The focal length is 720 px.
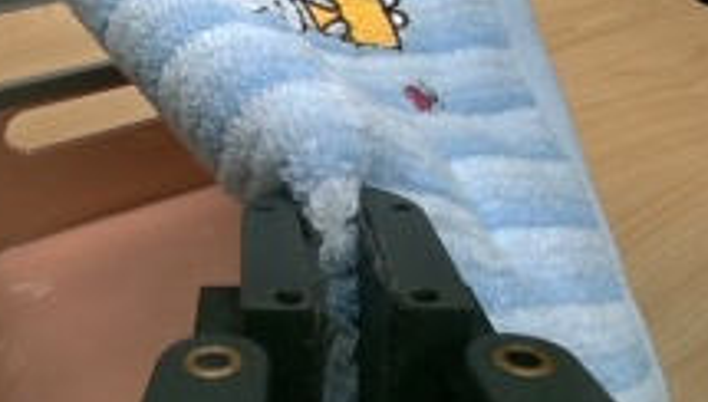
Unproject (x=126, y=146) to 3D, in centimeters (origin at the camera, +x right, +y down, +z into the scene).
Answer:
(-11.1, -2.7, 33.7)

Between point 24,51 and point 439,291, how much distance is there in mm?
448

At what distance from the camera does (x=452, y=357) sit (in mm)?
80

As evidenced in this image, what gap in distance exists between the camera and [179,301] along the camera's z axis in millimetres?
327

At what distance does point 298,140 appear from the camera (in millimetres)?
112

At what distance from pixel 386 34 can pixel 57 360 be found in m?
0.209

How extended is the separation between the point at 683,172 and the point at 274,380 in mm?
430

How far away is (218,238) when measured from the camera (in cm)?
35.7

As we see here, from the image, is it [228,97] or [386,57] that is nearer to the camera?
[228,97]

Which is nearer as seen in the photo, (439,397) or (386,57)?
(439,397)

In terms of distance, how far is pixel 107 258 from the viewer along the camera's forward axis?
1.104ft

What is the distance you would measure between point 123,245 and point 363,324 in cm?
27.5

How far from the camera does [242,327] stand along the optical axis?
0.255ft

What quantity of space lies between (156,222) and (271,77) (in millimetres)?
257

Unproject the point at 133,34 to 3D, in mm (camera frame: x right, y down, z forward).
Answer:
(-41, -31, 129)

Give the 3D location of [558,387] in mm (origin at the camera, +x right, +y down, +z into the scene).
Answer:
(19, 17, 70)

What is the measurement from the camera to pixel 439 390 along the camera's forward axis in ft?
0.267

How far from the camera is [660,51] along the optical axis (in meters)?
0.558

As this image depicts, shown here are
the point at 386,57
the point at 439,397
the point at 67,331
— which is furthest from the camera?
the point at 67,331

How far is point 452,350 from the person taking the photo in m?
0.080

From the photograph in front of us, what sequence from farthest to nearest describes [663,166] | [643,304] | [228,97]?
[663,166] > [643,304] > [228,97]

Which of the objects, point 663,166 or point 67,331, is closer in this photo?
point 67,331
